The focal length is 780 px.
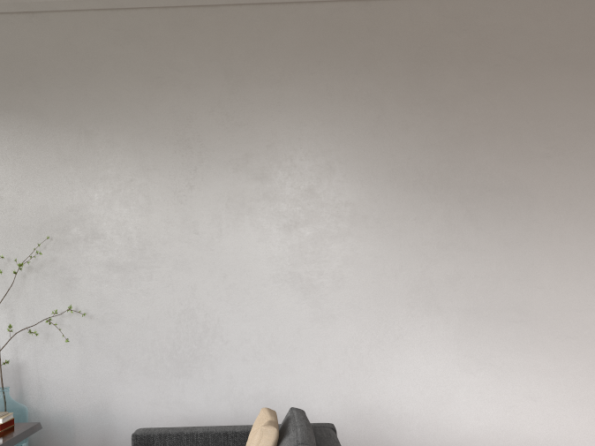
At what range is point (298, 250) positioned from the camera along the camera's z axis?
5855 millimetres

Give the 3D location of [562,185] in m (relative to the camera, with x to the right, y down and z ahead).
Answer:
(1.98, -0.28, 5.97)

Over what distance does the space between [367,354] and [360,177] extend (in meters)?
1.32

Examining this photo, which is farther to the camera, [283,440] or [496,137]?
[496,137]

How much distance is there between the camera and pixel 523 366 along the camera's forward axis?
19.2 ft

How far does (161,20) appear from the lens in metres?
5.97

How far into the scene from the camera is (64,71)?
5.91 meters

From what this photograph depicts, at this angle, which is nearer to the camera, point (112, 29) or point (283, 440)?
point (283, 440)

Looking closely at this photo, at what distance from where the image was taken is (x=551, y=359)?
585 cm

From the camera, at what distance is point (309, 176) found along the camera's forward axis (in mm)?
5907

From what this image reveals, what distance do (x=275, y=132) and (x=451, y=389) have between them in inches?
91.0

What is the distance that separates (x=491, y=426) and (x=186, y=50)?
11.8ft

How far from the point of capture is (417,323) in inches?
230

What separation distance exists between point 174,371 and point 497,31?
3.53 m

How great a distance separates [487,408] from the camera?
19.1ft

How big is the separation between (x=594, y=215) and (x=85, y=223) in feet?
12.5

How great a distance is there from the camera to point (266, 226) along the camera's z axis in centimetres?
586

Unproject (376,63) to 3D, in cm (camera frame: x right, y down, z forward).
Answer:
(59, -121, 600)

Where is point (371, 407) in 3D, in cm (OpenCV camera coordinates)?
(54, 136, 578)

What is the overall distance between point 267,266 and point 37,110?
210 cm
